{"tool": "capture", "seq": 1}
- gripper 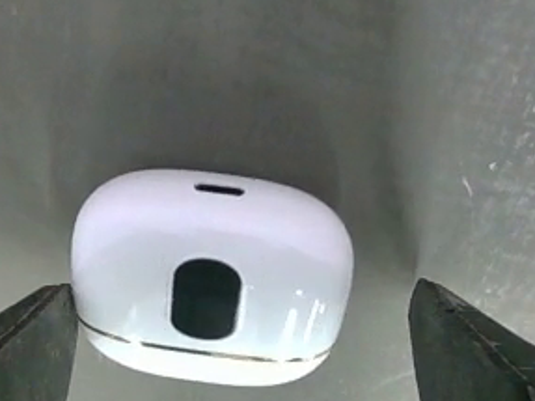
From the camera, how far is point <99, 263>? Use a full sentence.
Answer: The camera is separated from point <99, 263> by 0.128 m.
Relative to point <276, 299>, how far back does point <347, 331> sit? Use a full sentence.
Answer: Point <347, 331> sits deeper in the scene than point <276, 299>, by 0.037 m.
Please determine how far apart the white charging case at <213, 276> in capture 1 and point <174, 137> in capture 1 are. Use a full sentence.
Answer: Between the white charging case at <213, 276> in capture 1 and point <174, 137> in capture 1, the distance is 0.029 m.
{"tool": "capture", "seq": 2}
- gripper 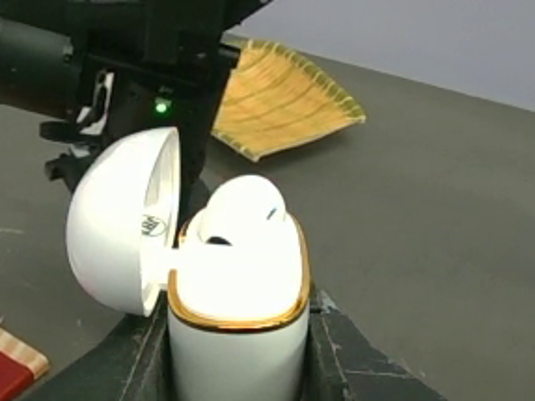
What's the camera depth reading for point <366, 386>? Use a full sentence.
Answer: In this image, the depth of point <366, 386> is roughly 0.093 m.
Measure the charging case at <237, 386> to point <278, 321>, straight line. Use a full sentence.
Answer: From the charging case at <237, 386> to point <278, 321> it is 0.012 m.
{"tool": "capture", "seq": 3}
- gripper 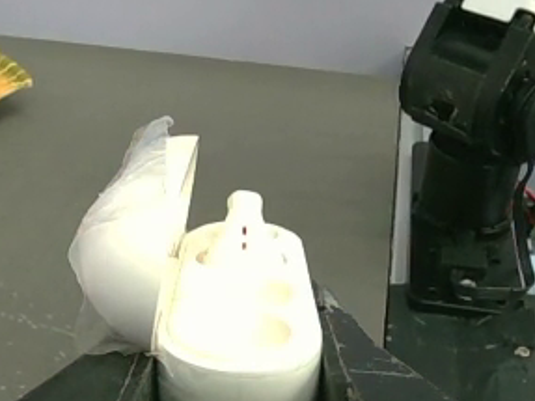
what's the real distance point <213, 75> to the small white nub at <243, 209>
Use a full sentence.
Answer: The direct distance between point <213, 75> and the small white nub at <243, 209> works out to 0.598 m.
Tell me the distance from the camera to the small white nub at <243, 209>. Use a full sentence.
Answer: The distance between the lens and the small white nub at <243, 209> is 0.134 m.
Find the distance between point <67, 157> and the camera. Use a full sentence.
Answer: Point <67, 157> has a depth from the camera of 0.577 m.
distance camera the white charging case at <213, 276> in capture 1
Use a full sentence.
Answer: The scene depth at the white charging case at <213, 276> in capture 1 is 0.127 m.
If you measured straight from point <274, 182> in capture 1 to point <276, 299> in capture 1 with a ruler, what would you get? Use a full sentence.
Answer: Point <274, 182> in capture 1 and point <276, 299> in capture 1 sit about 0.025 m from each other.
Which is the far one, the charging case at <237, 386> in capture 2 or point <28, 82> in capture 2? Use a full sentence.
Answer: Between the charging case at <237, 386> in capture 2 and point <28, 82> in capture 2, the one lying at greater depth is point <28, 82> in capture 2.
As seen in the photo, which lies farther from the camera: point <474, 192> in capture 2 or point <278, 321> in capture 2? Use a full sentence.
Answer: Of point <474, 192> in capture 2 and point <278, 321> in capture 2, the more remote from the camera is point <474, 192> in capture 2.
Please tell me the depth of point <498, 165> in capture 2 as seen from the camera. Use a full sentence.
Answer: The z-distance from the camera to point <498, 165> in capture 2 is 0.669 m.
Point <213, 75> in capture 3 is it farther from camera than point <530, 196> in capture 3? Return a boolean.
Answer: True
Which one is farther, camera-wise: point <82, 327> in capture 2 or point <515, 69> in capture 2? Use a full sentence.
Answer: Looking at point <82, 327> in capture 2 and point <515, 69> in capture 2, the one further back is point <515, 69> in capture 2.
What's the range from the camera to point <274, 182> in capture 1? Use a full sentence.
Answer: From the look of it, point <274, 182> in capture 1 is 0.142 m from the camera.
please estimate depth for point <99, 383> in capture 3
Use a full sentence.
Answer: Relative to the camera, point <99, 383> in capture 3 sits at a depth of 0.093 m.
